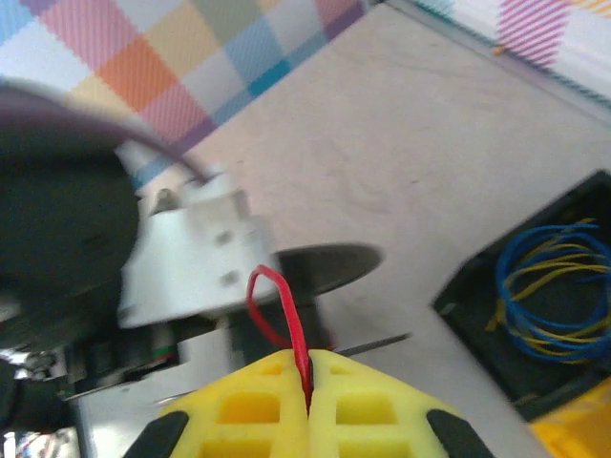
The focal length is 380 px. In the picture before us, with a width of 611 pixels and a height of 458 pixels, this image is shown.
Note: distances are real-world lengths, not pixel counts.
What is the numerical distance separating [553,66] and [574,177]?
6.46 inches

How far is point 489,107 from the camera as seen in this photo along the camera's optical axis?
1.527 feet

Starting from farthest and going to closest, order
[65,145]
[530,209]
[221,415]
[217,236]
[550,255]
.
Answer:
1. [530,209]
2. [550,255]
3. [217,236]
4. [65,145]
5. [221,415]

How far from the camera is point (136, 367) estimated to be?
0.190 meters

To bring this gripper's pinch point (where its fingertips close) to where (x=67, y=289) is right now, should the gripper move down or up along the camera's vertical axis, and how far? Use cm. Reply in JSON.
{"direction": "up", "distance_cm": 1.9}

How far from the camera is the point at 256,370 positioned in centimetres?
7.9

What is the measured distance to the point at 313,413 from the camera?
63 mm

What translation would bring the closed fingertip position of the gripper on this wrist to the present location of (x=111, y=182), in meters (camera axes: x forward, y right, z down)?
(0.024, -0.061, -0.050)

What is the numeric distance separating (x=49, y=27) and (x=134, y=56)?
0.106m

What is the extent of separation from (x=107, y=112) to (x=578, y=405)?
0.671 meters

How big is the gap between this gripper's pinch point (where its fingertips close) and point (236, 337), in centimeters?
19.6

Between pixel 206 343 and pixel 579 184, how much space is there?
0.422 metres

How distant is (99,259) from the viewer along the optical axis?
0.107m

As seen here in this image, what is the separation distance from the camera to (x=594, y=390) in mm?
253

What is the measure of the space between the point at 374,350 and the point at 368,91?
367mm

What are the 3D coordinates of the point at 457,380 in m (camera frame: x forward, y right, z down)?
(0.351, 0.148, 0.141)

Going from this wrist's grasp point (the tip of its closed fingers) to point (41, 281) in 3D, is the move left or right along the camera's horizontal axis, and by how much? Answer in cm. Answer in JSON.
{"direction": "left", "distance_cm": 6.6}

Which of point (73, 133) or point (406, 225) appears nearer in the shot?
point (73, 133)

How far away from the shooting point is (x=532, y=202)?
39.6 centimetres

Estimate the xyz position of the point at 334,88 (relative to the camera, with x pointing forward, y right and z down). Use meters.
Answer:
(0.576, 0.052, -0.219)

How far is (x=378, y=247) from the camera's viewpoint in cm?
43.8

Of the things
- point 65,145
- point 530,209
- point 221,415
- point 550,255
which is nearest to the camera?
point 221,415

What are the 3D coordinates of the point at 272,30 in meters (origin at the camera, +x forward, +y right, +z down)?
(0.629, -0.048, -0.338)

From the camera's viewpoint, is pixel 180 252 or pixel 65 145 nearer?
pixel 65 145

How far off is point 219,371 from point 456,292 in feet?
0.927

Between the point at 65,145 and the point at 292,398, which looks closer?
the point at 292,398

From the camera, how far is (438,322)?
0.379 metres
